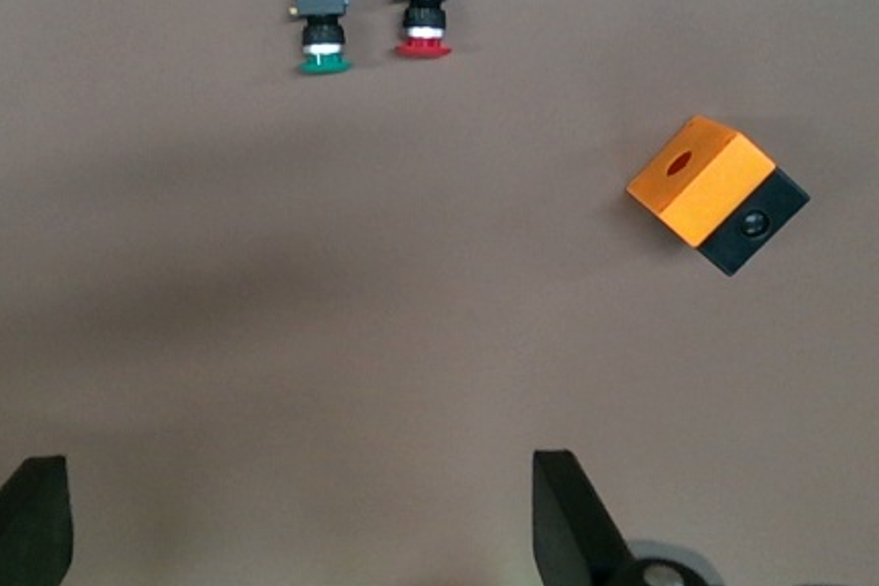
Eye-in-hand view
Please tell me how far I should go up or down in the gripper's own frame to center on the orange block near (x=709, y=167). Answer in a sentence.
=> The orange block near (x=709, y=167) is 1.1 inches up.
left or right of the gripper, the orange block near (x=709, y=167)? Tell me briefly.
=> Right, no doubt.
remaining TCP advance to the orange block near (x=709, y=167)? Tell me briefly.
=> 13.1 inches forward.
